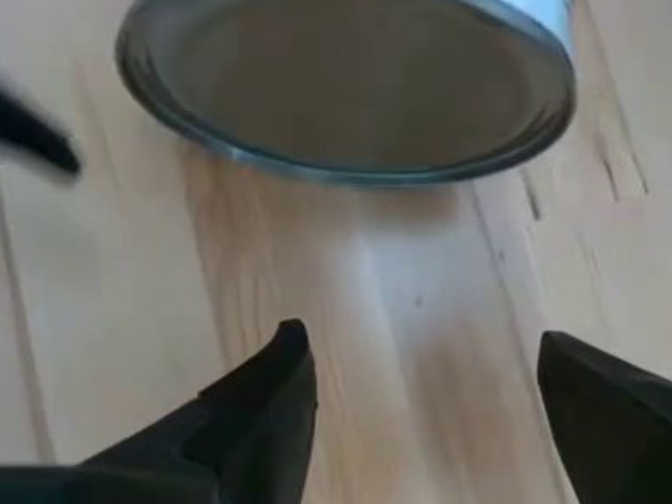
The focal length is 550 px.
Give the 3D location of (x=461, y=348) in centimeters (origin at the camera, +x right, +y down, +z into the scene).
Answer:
(3.5, 2.6, 14.8)

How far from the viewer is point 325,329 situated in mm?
147

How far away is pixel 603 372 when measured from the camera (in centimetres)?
8.1

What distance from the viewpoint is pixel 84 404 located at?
141mm

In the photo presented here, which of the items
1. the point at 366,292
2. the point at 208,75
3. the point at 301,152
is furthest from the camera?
the point at 366,292

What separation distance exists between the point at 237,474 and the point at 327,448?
0.275 feet

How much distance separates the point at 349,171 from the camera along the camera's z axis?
0.135 m

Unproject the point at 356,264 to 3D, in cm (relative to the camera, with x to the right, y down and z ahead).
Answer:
(0.6, 0.3, 15.0)

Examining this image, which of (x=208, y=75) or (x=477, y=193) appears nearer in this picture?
(x=208, y=75)

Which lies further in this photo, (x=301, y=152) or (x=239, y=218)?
(x=239, y=218)

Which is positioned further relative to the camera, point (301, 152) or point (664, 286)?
point (664, 286)

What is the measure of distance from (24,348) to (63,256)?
0.024 meters

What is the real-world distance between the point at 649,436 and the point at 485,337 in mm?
82

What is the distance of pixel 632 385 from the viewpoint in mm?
75

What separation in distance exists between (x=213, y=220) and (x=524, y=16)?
95 millimetres

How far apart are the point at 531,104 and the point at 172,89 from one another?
7.0 centimetres

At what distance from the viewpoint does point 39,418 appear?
0.457 ft

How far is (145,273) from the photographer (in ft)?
0.480

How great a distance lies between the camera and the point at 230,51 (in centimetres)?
9.9

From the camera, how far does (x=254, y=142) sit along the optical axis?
12.7cm

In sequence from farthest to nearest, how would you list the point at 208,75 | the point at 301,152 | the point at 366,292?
the point at 366,292 > the point at 301,152 > the point at 208,75

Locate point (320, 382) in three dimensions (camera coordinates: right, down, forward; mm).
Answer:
(-4, 34, 145)

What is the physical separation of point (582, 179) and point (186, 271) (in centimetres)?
11.6
